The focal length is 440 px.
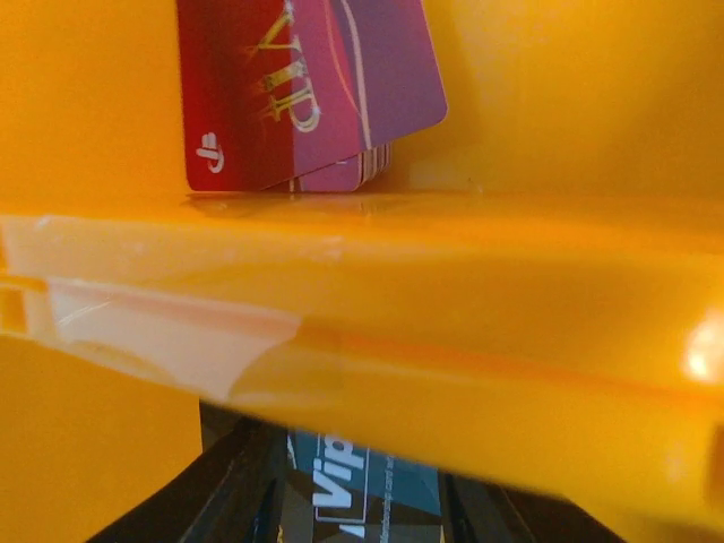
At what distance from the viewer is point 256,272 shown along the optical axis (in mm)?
45

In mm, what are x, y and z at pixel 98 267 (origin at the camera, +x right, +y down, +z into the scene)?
(-33, 0, 55)

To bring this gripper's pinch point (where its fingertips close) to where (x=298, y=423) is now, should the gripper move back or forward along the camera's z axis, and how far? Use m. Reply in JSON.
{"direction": "back", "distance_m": 0.048}

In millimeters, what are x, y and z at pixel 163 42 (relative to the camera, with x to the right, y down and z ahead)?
(-50, -58, 113)

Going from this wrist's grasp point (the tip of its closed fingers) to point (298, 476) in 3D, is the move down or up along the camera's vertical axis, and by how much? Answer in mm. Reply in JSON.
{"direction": "down", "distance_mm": 22}

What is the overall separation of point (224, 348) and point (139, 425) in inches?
3.37

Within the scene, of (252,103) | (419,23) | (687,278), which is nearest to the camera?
(687,278)

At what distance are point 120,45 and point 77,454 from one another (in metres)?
0.096

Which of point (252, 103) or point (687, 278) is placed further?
point (252, 103)

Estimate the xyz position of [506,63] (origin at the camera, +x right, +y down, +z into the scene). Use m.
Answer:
(0.034, -0.047, 0.101)

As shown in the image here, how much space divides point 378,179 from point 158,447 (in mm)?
96

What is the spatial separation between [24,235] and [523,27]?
10.3cm

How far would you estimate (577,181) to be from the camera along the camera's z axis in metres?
0.099

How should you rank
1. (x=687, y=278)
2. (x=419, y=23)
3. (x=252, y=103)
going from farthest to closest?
(x=252, y=103) > (x=419, y=23) > (x=687, y=278)

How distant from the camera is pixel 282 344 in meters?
0.046

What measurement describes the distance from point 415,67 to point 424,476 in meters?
0.092

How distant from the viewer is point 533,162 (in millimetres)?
102

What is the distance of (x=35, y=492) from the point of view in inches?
3.70

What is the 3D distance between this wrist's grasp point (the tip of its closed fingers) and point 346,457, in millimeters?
24

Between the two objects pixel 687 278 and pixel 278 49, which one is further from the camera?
pixel 278 49

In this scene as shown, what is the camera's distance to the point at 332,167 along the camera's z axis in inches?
4.03

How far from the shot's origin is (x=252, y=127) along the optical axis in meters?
0.110

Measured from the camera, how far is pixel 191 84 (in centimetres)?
11.7

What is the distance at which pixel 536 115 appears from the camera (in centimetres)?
10.0

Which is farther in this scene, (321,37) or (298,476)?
(298,476)

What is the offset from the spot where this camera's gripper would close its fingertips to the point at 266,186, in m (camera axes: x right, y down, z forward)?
(-0.024, -0.054, 0.015)
